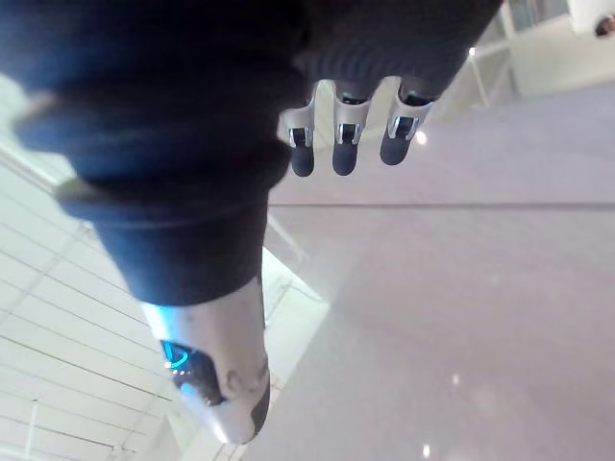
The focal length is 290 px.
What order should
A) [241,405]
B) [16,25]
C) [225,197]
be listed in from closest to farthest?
[16,25], [225,197], [241,405]

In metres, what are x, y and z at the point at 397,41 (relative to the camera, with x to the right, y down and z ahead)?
(0.022, -0.046, 0.067)

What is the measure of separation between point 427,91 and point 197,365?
0.12 meters

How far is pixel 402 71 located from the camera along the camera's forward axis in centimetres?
8.4

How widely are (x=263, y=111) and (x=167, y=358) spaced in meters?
0.06

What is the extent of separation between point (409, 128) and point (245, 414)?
15.7cm

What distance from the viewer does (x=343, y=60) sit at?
0.222 feet

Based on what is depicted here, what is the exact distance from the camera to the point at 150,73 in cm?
3.8

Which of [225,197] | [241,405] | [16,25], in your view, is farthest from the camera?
[241,405]

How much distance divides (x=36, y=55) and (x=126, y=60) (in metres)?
0.01

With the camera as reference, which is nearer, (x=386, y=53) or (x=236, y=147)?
(x=236, y=147)

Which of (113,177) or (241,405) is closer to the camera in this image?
(113,177)

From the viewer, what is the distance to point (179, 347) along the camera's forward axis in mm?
69

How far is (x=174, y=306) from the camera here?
0.212ft

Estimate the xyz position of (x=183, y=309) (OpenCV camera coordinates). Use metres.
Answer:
(-0.027, 0.016, 0.066)

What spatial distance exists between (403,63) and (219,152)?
0.06 metres

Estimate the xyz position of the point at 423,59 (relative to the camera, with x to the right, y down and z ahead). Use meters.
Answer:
(0.032, -0.048, 0.077)

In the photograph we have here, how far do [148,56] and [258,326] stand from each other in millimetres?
68

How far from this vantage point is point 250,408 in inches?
3.62

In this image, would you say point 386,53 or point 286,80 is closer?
point 286,80

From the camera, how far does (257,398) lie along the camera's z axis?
3.63 inches

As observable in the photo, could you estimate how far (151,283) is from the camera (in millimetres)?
61

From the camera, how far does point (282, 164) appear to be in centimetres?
6.6
